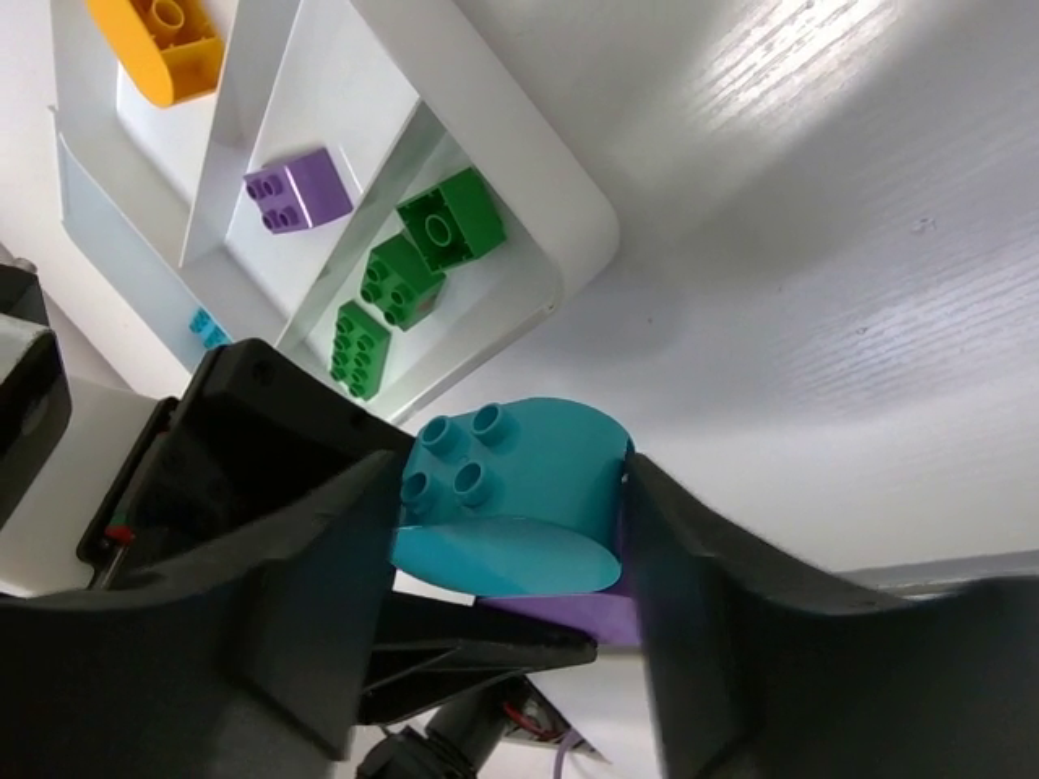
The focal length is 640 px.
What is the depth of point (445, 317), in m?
0.320
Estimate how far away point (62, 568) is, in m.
0.151
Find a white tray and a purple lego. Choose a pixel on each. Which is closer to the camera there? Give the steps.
White tray: pixel (159, 215), depth ≈ 40.2 cm
Purple lego: pixel (297, 193), depth ≈ 30.0 cm
Compare the depths: 30.0 < 40.2
Closer to the camera: purple lego
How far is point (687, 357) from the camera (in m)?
0.253
